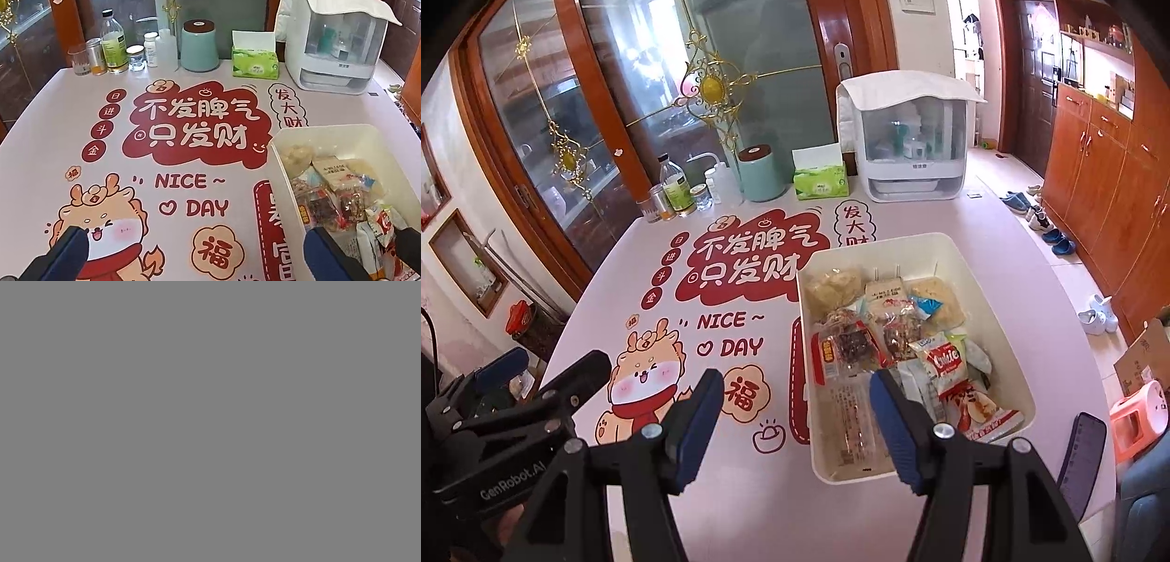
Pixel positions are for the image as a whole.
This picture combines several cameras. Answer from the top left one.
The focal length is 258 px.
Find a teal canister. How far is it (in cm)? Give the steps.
Pixel: (200, 46)
Endpoints: (180, 45), (216, 45)
Size in pixels = 216 - 180 = 36 px
True size ≈ 9.9 cm
Depth = focal length * true size / size in pixels = 258 * 9.9 / 36 = 71.0 cm
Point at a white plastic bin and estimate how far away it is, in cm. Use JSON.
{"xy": [283, 183], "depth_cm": 36.2}
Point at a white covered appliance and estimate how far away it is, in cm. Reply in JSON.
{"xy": [333, 44], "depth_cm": 54.5}
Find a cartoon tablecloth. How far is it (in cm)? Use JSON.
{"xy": [153, 191], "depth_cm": 45.0}
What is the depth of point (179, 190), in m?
0.450
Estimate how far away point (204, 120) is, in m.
0.573
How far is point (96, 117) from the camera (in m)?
0.596
